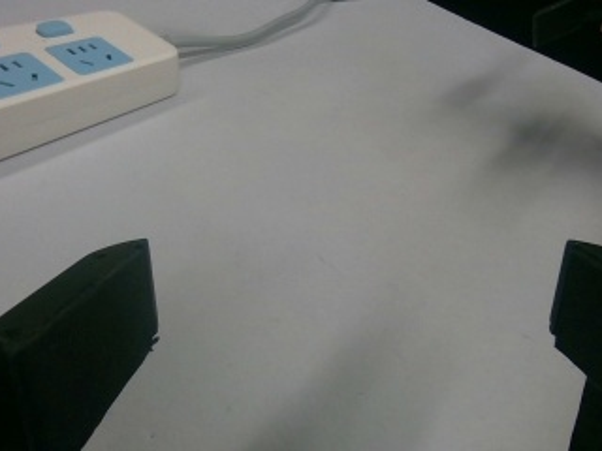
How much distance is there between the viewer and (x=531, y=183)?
0.981 feet

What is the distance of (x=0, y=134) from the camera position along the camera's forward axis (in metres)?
0.196

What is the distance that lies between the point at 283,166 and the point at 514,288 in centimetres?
15.0

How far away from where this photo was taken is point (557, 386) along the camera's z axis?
0.184m

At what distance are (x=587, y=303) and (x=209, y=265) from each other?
149 millimetres

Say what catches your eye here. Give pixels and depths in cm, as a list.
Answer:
- power strip (21, 79): 20.5 cm

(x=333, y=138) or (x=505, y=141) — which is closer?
(x=333, y=138)

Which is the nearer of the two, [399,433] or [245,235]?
[399,433]

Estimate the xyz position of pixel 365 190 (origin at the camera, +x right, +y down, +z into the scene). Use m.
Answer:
(0.040, -0.021, 0.250)

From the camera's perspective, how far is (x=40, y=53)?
0.733 ft

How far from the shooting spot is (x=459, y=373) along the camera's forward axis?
7.02 inches

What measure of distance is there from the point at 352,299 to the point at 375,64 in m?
0.265

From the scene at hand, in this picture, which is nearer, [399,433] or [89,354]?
[89,354]

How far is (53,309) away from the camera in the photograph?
0.062m

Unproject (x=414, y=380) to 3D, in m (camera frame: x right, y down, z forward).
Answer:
(0.049, 0.066, 0.172)

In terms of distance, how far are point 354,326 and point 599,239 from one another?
0.661 feet

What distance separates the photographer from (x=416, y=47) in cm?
42.7

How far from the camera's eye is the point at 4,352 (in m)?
0.053
